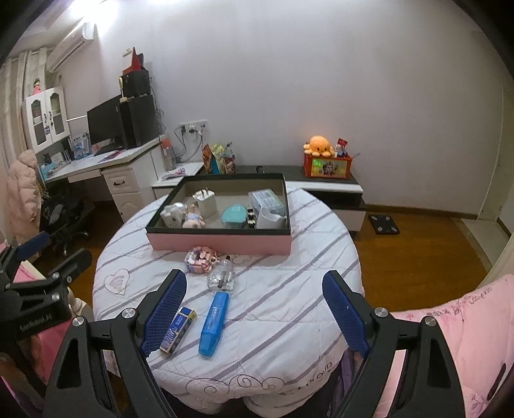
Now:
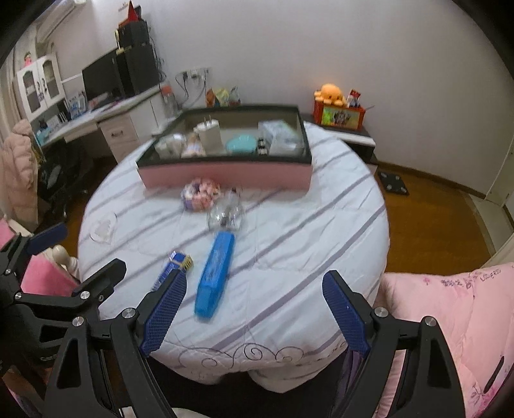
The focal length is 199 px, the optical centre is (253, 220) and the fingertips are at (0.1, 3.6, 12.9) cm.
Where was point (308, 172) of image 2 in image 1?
[289, 240]
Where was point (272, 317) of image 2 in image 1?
[258, 355]
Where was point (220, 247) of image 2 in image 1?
[218, 304]
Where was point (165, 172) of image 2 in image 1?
[170, 239]
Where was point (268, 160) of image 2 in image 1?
[255, 232]
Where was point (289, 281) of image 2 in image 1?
[272, 329]
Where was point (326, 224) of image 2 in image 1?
[302, 283]
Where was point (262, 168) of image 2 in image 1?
[251, 238]
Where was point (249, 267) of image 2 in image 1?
[240, 319]
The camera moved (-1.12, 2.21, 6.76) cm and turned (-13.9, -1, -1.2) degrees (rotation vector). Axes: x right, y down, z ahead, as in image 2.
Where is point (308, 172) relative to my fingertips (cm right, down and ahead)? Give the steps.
Same point in image 1: (289, 240)
Lens distortion: too large to triangulate
Estimated depth ≈ 26.4 cm
Right of the camera ≈ 7.8 cm
Down from the camera ≈ -6.7 cm
From the fingertips = (right, down, depth) - fingertips = (7.8, -6.7, 26.4) - (0.1, 3.6, 12.9) = (7.7, -10.3, 13.5) cm
Between the fingers? no
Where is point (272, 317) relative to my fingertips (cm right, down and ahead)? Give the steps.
Same point in image 1: (258, 355)
Lens distortion: too large to triangulate
Estimated depth ≈ 17.4 cm
Right of the camera ≈ 1.8 cm
Down from the camera ≈ 9.3 cm
From the fingertips = (right, down, depth) - fingertips = (1.8, 9.3, 17.4) - (0.1, 3.6, 12.9) = (1.7, 5.7, 4.5) cm
Between the fingers? no
